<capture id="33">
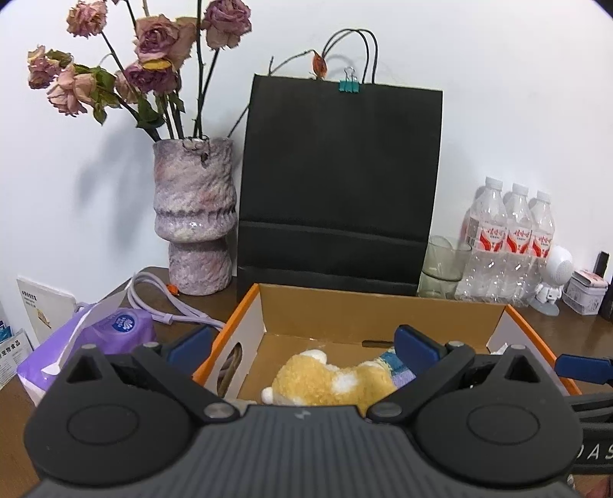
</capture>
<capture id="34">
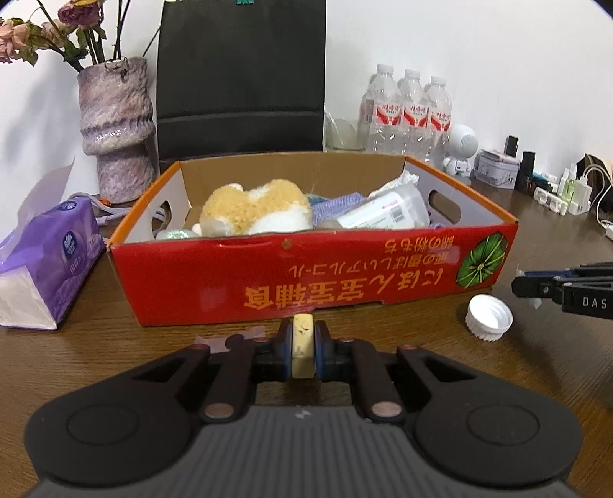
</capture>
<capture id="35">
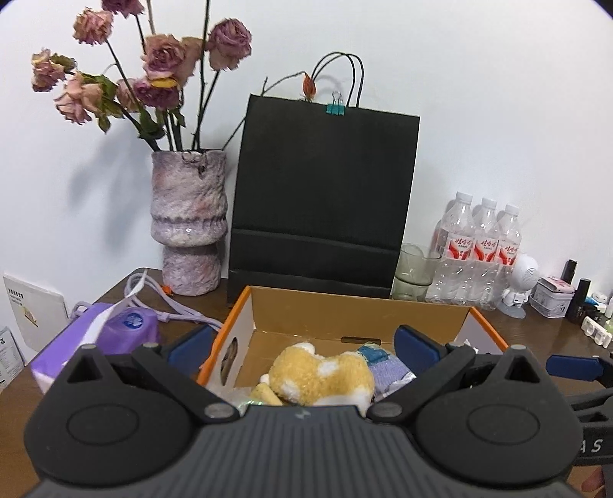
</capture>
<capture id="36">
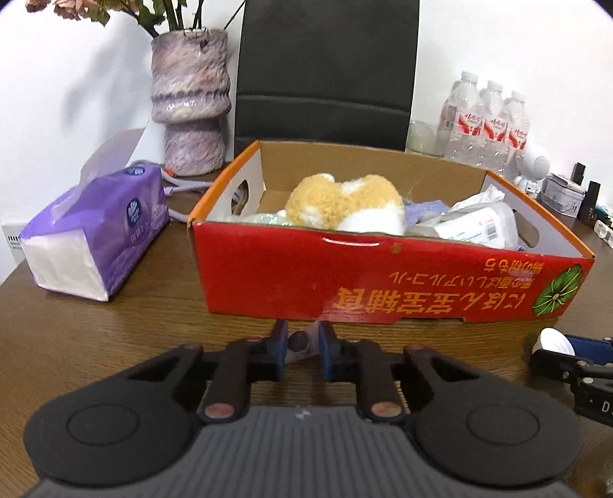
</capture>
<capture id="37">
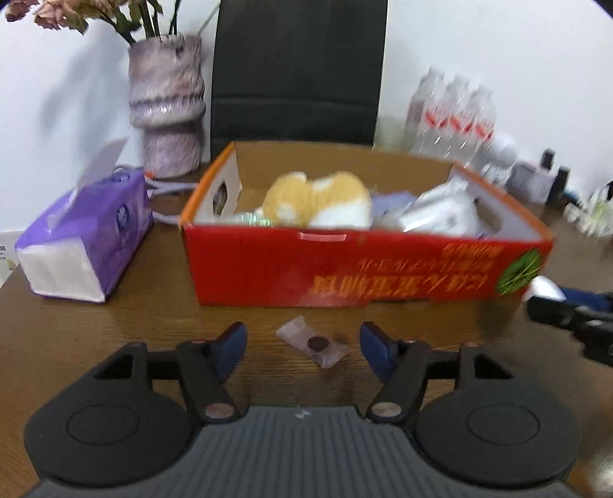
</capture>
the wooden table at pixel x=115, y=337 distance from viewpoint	0.176 m.
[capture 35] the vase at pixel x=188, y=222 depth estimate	0.407 m.
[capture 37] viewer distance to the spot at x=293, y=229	0.174 m.
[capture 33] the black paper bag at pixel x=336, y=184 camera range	0.355 m.
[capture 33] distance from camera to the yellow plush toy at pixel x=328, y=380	0.203 m.
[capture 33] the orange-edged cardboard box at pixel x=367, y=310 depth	0.330 m.
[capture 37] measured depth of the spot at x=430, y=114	0.450 m.
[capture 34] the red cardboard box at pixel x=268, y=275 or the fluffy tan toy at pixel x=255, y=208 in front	The red cardboard box.
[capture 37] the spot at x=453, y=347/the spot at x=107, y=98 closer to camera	The spot at x=453, y=347.
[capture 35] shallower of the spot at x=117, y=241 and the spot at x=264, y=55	The spot at x=264, y=55.
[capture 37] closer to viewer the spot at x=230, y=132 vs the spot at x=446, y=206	The spot at x=446, y=206.
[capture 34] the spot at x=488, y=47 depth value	0.447 m.
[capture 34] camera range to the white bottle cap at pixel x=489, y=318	0.194 m.
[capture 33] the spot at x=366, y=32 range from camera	0.360 m.
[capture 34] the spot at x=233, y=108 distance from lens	0.373 m.
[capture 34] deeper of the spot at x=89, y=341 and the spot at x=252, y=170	The spot at x=252, y=170.
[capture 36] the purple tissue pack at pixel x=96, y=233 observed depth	0.164 m.
